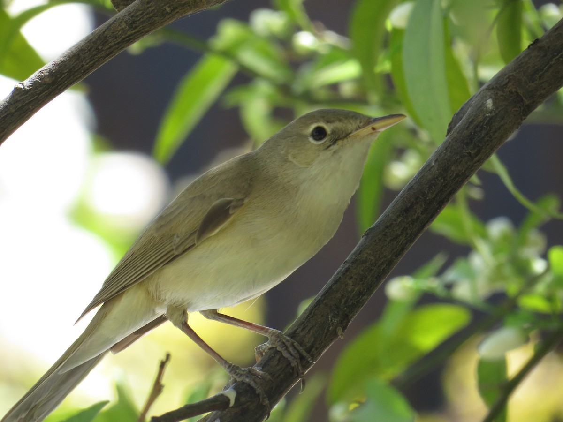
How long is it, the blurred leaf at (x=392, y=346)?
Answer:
48 millimeters
